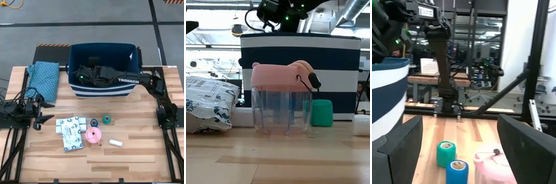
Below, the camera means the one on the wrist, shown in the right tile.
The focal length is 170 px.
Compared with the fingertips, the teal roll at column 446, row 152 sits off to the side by 1.1 centimetres left.
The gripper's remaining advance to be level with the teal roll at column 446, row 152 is 24.1 centimetres.
